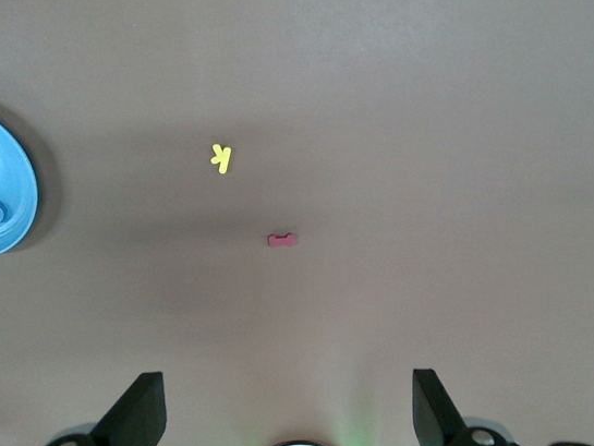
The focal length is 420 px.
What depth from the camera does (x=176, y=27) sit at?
0.479m

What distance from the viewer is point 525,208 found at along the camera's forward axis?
0.556 metres

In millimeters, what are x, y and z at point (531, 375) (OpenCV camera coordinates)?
(374, 244, 650)

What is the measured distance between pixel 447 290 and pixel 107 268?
1.552ft

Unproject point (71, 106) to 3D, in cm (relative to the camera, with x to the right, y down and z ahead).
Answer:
(-26.6, -13.8, 50.7)

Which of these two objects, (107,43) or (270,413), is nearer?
(107,43)

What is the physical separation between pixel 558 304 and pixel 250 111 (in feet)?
1.718

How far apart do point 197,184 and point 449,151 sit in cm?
32.3

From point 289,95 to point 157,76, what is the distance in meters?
0.154

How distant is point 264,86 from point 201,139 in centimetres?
10.0

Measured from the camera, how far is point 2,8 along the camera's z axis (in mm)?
472

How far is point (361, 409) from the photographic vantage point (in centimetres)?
66.5

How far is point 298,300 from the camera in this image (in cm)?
59.8

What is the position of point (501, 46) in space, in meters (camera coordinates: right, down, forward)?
(0.244, -0.210, 0.488)

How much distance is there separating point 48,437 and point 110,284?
0.300 metres

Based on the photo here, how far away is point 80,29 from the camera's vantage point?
47.9cm

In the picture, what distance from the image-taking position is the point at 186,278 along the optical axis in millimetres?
583

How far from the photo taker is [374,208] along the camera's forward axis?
1.816 feet

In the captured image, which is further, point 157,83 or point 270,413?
point 270,413

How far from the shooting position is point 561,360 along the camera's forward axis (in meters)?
0.642

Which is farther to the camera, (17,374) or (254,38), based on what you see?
(17,374)
